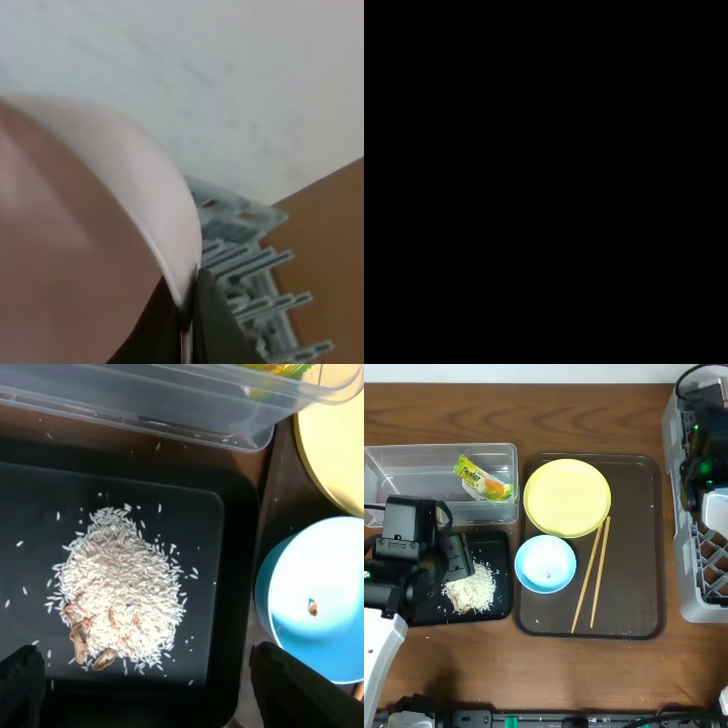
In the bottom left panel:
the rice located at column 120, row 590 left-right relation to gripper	left
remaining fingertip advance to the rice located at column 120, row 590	14.4 cm
